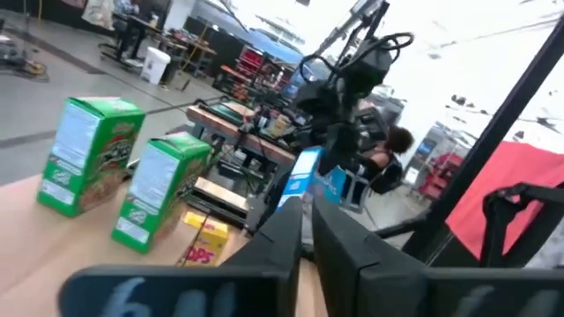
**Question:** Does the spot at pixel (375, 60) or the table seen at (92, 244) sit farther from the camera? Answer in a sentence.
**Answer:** It would be the spot at pixel (375, 60).

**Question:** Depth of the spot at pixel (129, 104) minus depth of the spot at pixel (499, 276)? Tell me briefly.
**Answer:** by 0.30 m

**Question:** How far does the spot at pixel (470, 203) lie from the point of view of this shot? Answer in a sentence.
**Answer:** The camera is 3.11 m from the spot at pixel (470, 203).

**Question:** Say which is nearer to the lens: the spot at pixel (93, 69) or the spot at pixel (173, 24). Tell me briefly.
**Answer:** Going with the spot at pixel (93, 69).

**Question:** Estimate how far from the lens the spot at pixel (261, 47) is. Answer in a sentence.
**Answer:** I'd estimate 4.83 m.

